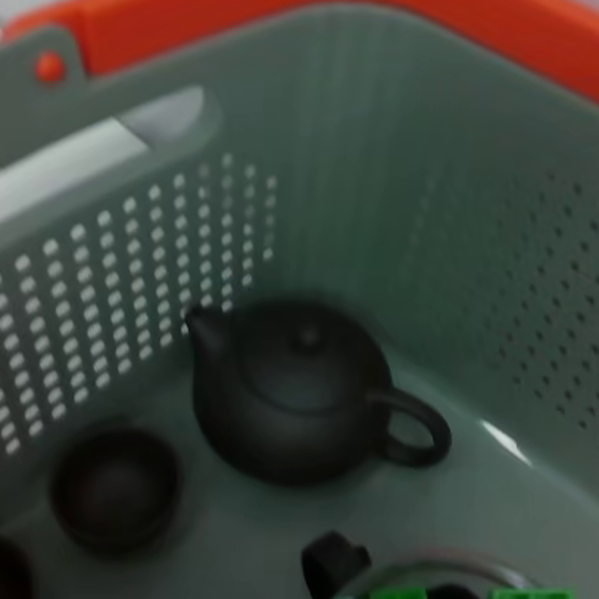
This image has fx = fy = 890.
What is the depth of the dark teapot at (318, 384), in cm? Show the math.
Physical size ≈ 6.9 cm
Edge pixels: (311, 304), (328, 478)
Size in pixels = sqrt((328 - 311)^2 + (478 - 304)^2) = 175 px
Depth = focal length * physical size / size in pixels = 890 * 6.9 / 175 = 35.1 cm
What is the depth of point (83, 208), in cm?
28.7
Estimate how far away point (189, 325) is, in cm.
35.6
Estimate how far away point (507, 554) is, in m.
0.36
